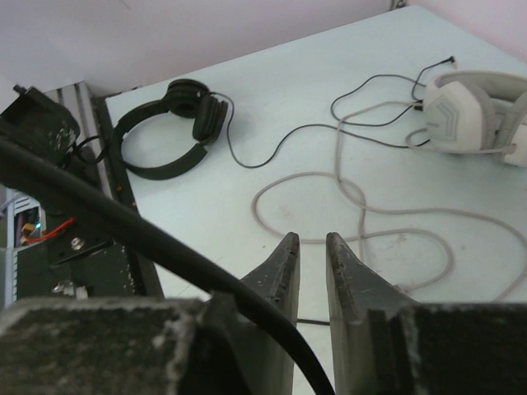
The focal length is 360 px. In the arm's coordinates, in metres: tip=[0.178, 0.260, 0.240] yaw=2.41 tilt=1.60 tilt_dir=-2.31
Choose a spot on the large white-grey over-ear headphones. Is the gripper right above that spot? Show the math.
Large white-grey over-ear headphones: at (464, 132)
Spot straight below the gripper: (326, 383)
Offset right in the picture ≈ 0.176 m
Offset up in the picture ≈ 0.257 m
Picture right, in the arm's axes = (cos(yaw), sin(yaw)) = (cos(2.41), sin(2.41)) = (-0.744, 0.668)
Picture up, in the arm's axes = (-sin(yaw), cos(yaw)) = (-0.668, -0.744)
Move = offset right × picture right + offset up × picture up = 0.176 × (-0.744, 0.668) + 0.257 × (-0.668, -0.744) = (-0.303, -0.074) m
New position = tip + move = (0.178, 0.260) + (-0.303, -0.074) = (-0.125, 0.186) m
Distance to move = √((-0.303)² + (-0.074)²) = 0.312 m
Lined up (within 0.02 m)? 0.312 ≥ 0.02, so no
